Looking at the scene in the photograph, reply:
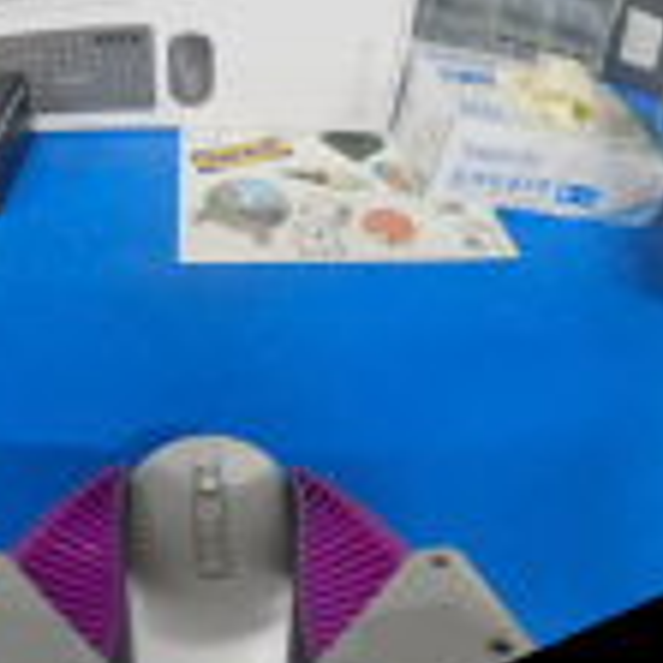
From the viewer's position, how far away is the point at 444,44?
0.35 metres

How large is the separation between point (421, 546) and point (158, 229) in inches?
8.44

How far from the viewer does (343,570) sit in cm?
10.9

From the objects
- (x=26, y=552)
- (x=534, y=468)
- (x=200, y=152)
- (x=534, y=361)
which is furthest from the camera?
(x=200, y=152)

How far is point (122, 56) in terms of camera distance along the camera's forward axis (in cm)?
28.4

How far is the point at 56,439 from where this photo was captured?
0.20 meters

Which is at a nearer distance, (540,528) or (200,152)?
(540,528)

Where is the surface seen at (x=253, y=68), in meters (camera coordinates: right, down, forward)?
(-0.045, -0.172, 0.311)

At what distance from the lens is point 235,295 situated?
26.1cm

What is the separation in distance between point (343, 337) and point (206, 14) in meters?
0.21

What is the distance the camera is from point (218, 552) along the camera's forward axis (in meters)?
0.13

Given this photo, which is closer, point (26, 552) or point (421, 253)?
point (26, 552)

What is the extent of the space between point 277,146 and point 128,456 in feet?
0.77

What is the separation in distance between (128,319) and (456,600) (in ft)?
0.66

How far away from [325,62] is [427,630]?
1.080 ft

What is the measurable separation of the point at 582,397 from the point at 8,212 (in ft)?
1.15

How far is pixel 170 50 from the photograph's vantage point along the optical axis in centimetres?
28.8

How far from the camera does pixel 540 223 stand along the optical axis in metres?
0.35

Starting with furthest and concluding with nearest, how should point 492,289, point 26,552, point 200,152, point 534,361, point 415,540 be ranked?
point 200,152
point 492,289
point 534,361
point 415,540
point 26,552

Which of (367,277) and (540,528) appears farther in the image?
(367,277)

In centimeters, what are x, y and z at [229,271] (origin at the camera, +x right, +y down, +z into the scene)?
(-5.3, -3.1, 27.0)

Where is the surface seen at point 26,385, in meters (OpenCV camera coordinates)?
(-0.134, 0.027, 0.206)

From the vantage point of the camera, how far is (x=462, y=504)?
0.714 feet
